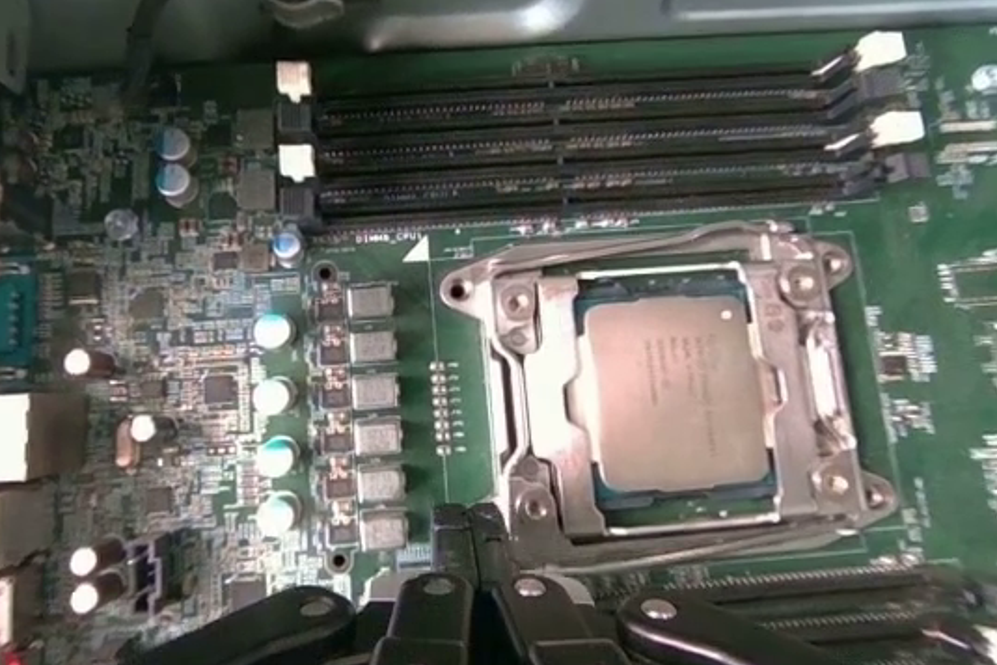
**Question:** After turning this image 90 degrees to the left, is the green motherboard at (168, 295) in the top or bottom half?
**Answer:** bottom

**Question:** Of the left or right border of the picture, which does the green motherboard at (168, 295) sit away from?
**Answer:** right

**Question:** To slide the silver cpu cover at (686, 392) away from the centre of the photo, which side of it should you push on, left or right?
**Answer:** left

